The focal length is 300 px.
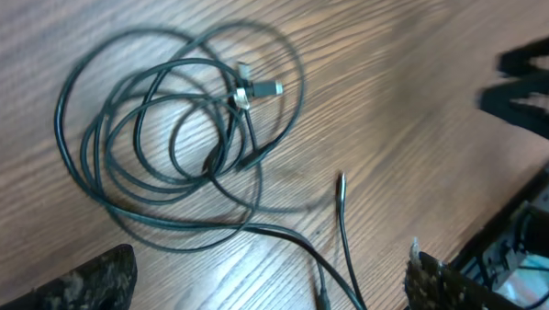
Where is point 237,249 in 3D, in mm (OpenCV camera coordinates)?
(-35, 89, 281)

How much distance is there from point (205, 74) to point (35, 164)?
0.14 metres

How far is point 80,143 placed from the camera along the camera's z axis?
0.736 ft

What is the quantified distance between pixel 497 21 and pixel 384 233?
33.1cm

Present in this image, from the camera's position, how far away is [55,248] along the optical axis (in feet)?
0.73

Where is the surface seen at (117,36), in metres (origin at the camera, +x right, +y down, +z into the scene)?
(-0.121, -0.091, 0.229)

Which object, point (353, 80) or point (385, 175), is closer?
point (353, 80)

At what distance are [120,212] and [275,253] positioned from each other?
14.8cm

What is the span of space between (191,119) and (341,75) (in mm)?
161

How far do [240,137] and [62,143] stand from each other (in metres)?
0.14

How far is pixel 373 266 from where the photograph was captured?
0.35 m

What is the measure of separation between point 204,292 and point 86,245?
0.350 ft

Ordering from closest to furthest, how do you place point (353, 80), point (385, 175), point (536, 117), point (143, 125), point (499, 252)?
point (536, 117)
point (143, 125)
point (353, 80)
point (385, 175)
point (499, 252)

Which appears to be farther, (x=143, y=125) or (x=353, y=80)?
(x=353, y=80)

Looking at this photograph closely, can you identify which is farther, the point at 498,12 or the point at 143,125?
the point at 498,12

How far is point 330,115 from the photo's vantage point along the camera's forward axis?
311mm

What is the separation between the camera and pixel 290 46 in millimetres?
287

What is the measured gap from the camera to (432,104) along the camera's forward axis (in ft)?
1.21

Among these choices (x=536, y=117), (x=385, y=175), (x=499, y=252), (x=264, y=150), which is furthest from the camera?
(x=499, y=252)

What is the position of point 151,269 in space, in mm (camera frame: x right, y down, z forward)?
(-104, 97, 251)

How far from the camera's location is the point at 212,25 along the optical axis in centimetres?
25.6

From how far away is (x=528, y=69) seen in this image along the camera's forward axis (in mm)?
238

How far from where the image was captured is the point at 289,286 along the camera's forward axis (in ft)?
1.00
